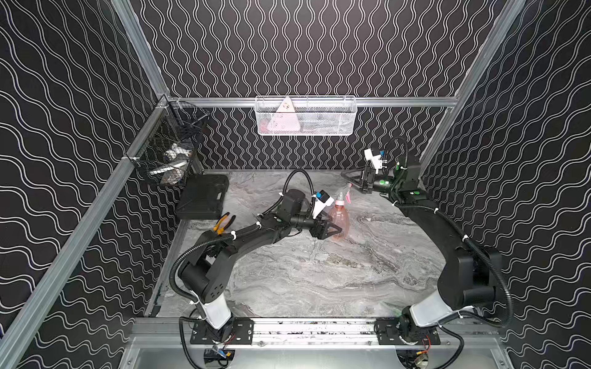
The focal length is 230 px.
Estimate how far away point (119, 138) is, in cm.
71.5
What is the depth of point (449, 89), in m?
0.93
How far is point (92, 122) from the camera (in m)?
0.61
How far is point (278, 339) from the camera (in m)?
0.75
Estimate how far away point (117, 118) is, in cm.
70.1
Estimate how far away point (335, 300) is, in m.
0.83
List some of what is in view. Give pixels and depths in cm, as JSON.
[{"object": "pink triangle card", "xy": [284, 118], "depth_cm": 91.6}, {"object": "black plastic case", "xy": [203, 196], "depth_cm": 105.8}, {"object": "white items in basket", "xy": [177, 158], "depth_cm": 88.5}, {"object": "black wire mesh basket", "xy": [166, 155], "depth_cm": 85.9}]
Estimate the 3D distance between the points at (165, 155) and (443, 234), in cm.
92.0
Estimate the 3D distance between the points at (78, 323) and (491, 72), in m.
1.46
